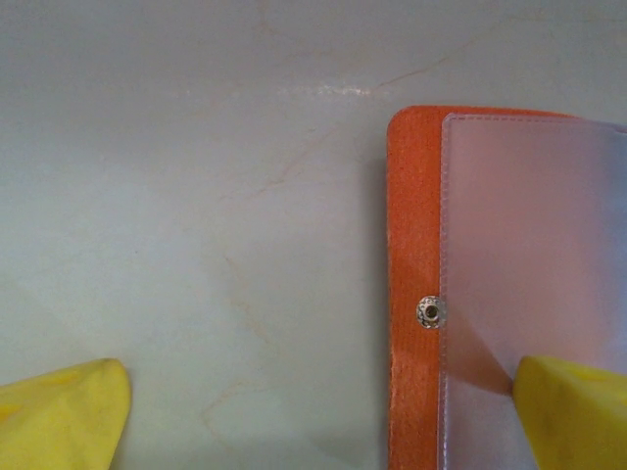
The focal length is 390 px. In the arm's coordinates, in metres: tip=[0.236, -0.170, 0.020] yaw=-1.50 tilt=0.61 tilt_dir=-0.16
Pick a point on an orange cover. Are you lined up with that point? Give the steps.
Orange cover: pixel (414, 131)
Spot straight below the gripper: (315, 371)
Error right in the picture ≈ 0.021 m
Error up in the picture ≈ 0.058 m
Picture right, in the arm's axes = (cos(yaw), sin(yaw)) = (cos(-1.50), sin(-1.50)) = (0.071, -0.997)
Picture up, in the arm's axes = (-sin(yaw), cos(yaw)) = (0.997, 0.071)
Move = error right · picture right + error up · picture up = 0.021 · (0.071, -0.997) + 0.058 · (0.997, 0.071) = (0.059, -0.017) m
Target = tip + move = (0.236, -0.170) + (0.059, -0.017) = (0.295, -0.187) m
Distance to move = √(0.059² + (-0.017)²) = 0.061 m
Lined up (within 0.02 m)? 0.061 ≥ 0.02, so no
